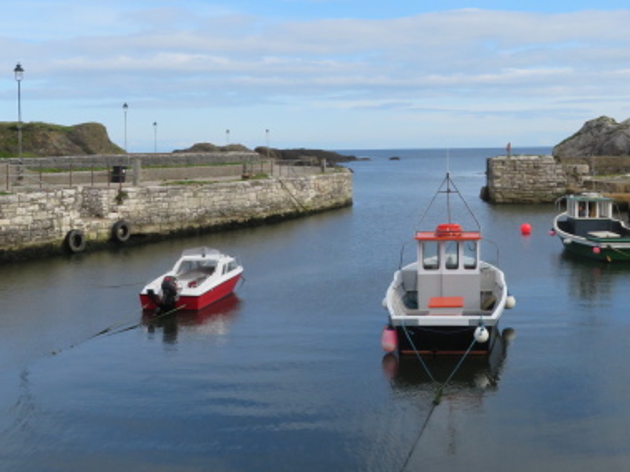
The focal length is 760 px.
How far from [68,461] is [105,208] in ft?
87.0

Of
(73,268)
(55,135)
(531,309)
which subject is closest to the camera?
(531,309)

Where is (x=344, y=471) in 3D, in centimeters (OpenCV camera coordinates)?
(50, 357, 1209)

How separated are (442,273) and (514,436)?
5.38 m

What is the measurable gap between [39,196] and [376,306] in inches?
717

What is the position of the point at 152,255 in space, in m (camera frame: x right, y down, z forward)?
(-7.32, 0.78, 35.92)

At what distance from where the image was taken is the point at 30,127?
79190 millimetres

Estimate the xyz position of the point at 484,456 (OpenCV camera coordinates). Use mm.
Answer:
(2736, 3495, 12330)

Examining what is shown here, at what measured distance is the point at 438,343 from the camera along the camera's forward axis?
17.3 meters

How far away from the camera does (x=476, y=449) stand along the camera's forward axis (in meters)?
12.6

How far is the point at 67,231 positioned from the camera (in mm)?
36084

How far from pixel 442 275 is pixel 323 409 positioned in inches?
190

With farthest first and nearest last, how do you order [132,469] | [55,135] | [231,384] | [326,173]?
[55,135], [326,173], [231,384], [132,469]

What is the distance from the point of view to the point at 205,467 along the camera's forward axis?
12.3 meters

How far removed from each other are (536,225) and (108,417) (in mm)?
39324

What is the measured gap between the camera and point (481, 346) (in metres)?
17.2

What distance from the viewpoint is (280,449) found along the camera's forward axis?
12.9 metres

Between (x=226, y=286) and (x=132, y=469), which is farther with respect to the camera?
(x=226, y=286)

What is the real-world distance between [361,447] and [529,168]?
54.5 m

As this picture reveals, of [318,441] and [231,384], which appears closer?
[318,441]

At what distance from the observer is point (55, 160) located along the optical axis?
4400cm

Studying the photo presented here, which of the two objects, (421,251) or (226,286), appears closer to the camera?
(421,251)

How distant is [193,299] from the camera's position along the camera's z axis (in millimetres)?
23415
